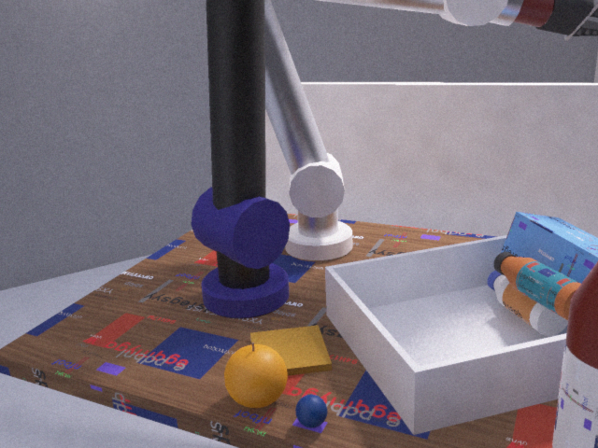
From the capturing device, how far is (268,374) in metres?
0.631

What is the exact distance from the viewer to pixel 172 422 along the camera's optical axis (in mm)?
674

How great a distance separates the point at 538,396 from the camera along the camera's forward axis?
2.113ft

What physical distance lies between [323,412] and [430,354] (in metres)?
0.186

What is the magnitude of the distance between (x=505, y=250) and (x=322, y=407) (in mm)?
385

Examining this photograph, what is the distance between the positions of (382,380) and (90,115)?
2.385 metres

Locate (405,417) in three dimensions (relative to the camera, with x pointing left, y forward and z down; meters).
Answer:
(-0.110, 0.622, 0.200)

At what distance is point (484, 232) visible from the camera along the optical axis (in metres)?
1.184

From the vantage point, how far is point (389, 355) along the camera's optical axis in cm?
64.1

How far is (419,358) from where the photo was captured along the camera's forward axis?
72.9cm

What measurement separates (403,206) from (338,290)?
0.504m

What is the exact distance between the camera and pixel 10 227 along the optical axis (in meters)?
2.674

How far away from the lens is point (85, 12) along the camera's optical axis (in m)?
2.572

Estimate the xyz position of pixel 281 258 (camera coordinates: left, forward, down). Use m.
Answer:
(0.030, 1.035, 0.059)

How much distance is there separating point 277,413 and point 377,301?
0.861 ft

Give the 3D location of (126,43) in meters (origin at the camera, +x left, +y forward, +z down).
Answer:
(0.784, 2.693, -0.822)

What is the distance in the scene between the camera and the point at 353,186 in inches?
49.84

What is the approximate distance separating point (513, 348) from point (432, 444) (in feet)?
0.416

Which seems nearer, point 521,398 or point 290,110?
point 521,398
